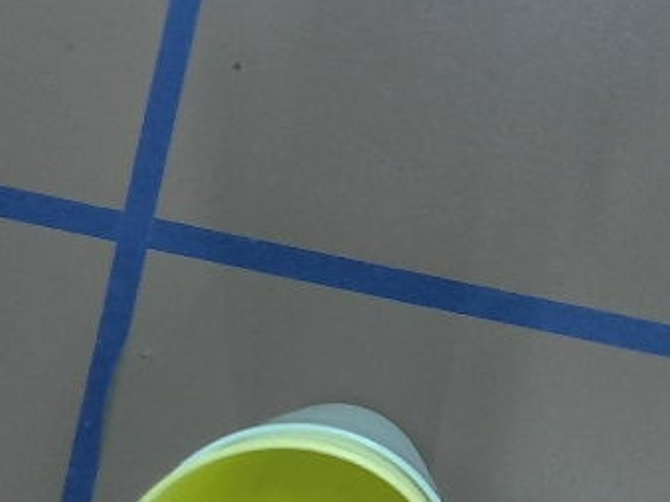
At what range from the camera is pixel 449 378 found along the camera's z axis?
0.936 ft

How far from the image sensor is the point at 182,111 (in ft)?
0.962

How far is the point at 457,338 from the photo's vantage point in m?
0.285

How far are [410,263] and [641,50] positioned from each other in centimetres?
9.8

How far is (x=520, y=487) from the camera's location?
28.4 cm

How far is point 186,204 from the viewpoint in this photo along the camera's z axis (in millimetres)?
294

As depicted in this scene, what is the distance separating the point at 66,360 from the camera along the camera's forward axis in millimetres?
300

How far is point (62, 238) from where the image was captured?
0.299 m

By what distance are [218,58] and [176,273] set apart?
0.070 metres

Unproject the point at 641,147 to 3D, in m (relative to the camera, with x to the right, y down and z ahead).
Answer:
(0.095, -0.032, 0.276)

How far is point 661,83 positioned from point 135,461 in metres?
0.204

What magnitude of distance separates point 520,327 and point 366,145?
0.245ft

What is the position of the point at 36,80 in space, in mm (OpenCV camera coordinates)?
(-95, -55, 299)

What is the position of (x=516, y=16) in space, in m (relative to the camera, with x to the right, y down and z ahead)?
(0.057, -0.073, 0.279)

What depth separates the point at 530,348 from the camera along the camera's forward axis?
0.925ft

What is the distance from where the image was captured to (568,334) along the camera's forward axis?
28.0 centimetres

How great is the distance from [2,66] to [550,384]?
0.202 meters

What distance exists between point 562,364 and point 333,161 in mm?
96
